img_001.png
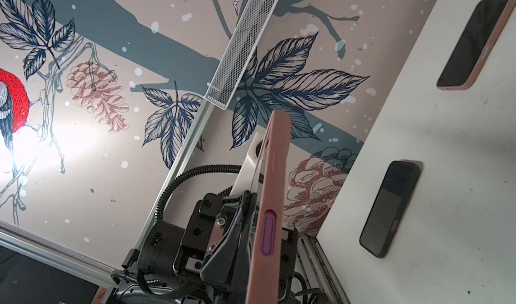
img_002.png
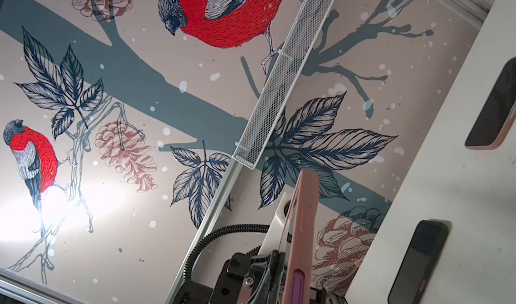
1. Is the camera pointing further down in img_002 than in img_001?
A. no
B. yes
A
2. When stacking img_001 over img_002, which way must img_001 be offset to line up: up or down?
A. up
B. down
B
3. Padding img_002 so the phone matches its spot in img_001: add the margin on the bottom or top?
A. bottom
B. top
A
